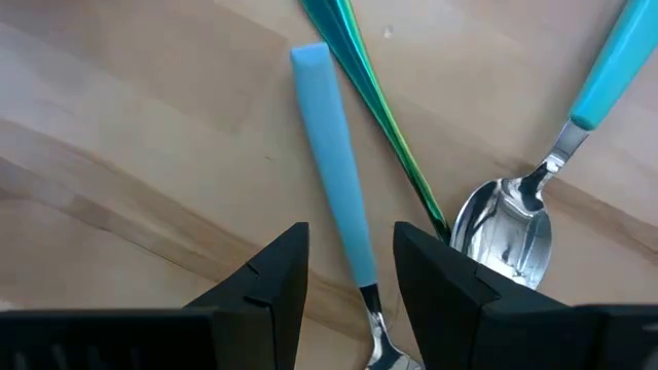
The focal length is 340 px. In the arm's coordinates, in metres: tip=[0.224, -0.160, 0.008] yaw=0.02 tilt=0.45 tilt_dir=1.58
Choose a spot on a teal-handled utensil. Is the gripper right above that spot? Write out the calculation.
Teal-handled utensil: pixel (338, 175)
Spot straight below the gripper: (355, 237)
Offset right in the image ≈ -0.007 m
Offset up in the image ≈ 0.023 m
Image right, in the arm's axes = (cos(yaw), sin(yaw)) = (cos(0.02), sin(0.02)) = (1.000, 0.020)
Image up, in the arm's axes = (-sin(yaw), cos(yaw)) = (-0.020, 1.000)
Move = offset right · image right + offset up · image up = -0.007 · (1.000, 0.020) + 0.023 · (-0.020, 1.000) = (-0.007, 0.023) m
Goal = tip + move = (0.224, -0.160) + (-0.007, 0.023) = (0.217, -0.137) m
Length of the move = √((-0.007)² + 0.023²) = 0.024 m
Lined up (within 0.02 m)? 0.024 ≥ 0.02, so no
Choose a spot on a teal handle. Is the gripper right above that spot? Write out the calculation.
Teal handle: pixel (615, 71)
Spot straight below the gripper: (355, 237)
Offset right in the image ≈ 0.097 m
Offset up in the image ≈ 0.063 m
Image right, in the arm's axes = (cos(yaw), sin(yaw)) = (cos(0.02), sin(0.02)) = (1.000, 0.020)
Image up, in the arm's axes = (-sin(yaw), cos(yaw)) = (-0.020, 1.000)
Move = offset right · image right + offset up · image up = 0.097 · (1.000, 0.020) + 0.063 · (-0.020, 1.000) = (0.096, 0.065) m
Goal = tip + move = (0.224, -0.160) + (0.096, 0.065) = (0.320, -0.095) m
Length of the move = √(0.096² + 0.065²) = 0.116 m
Lined up (within 0.02 m)? 0.116 ≥ 0.02, so no
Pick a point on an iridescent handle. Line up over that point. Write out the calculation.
Iridescent handle: pixel (382, 118)
Spot straight below the gripper: (355, 237)
Offset right in the image ≈ 0.010 m
Offset up in the image ≈ 0.046 m
Image right, in the arm's axes = (cos(yaw), sin(yaw)) = (cos(0.02), sin(0.02)) = (1.000, 0.020)
Image up, in the arm's axes = (-sin(yaw), cos(yaw)) = (-0.020, 1.000)
Move = offset right · image right + offset up · image up = 0.010 · (1.000, 0.020) + 0.046 · (-0.020, 1.000) = (0.009, 0.046) m
Goal = tip + move = (0.224, -0.160) + (0.009, 0.046) = (0.233, -0.114) m
Length of the move = √(0.009² + 0.046²) = 0.047 m
Lined up already (within 0.02 m)? 0.047 ≥ 0.02, so no
